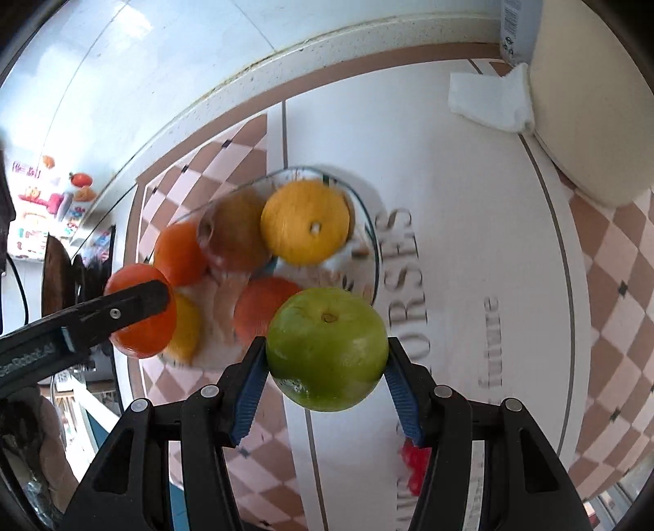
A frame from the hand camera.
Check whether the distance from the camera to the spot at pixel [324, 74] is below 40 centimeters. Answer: Yes
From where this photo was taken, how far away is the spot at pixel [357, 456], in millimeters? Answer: 172 millimeters
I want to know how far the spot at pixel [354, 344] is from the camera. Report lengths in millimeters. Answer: 87 millimeters
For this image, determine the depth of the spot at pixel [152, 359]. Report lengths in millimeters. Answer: 283 millimeters
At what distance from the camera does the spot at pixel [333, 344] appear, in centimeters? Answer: 9 centimeters
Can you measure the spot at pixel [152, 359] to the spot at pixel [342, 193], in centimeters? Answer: 33 centimeters
